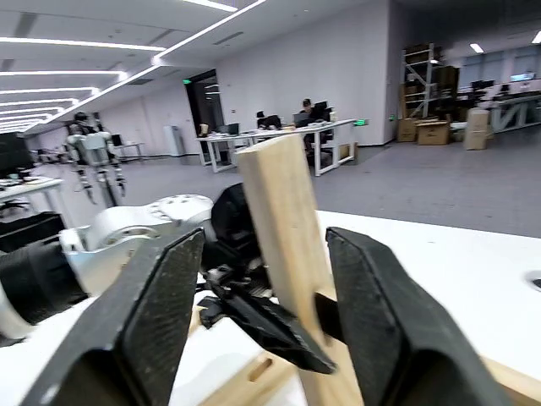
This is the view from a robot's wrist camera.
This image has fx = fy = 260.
### Estimate depth: the surface at (149, 330). Reply in plain English.
Roughly 6.0 centimeters.

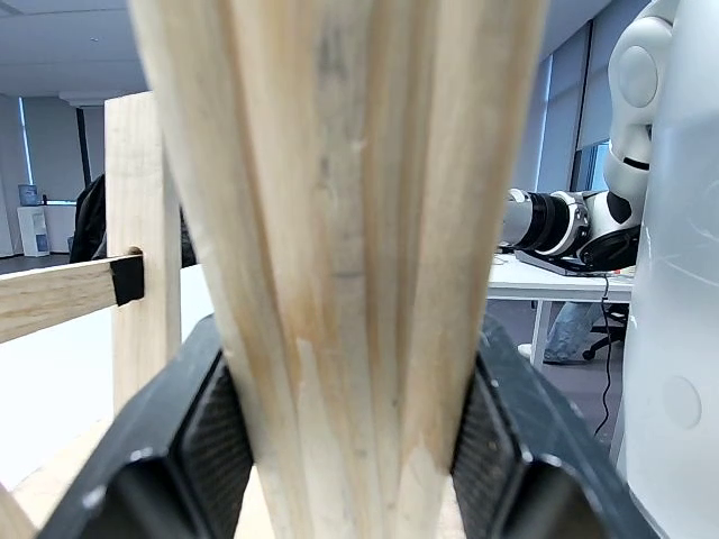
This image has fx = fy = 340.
### Estimate depth: the surface at (453, 382). Reply in plain English.
Roughly 6.6 centimeters.

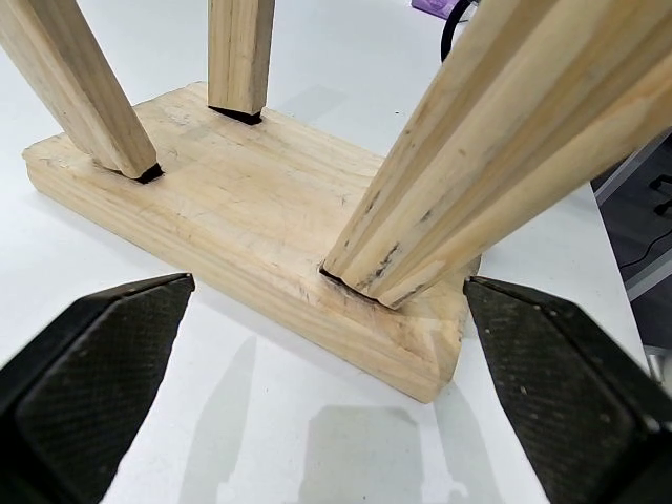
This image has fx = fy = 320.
### Estimate depth: the surface at (602, 457). Reply in plain English.
Roughly 6.5 centimeters.

